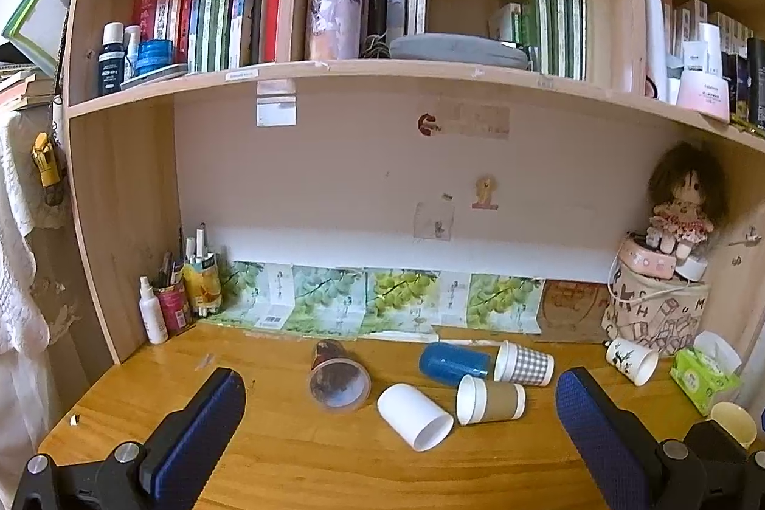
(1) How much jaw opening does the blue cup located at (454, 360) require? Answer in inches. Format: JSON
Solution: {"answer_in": 2.6}
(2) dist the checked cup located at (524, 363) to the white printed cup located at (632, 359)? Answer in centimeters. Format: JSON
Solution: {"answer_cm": 21.2}
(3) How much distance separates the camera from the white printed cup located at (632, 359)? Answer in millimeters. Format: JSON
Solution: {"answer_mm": 542}
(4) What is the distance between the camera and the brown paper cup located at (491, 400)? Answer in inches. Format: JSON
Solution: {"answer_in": 18.4}
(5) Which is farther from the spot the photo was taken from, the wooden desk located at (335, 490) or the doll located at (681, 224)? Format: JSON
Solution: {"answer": "doll"}
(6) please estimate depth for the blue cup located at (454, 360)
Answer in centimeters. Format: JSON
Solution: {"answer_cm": 55.2}
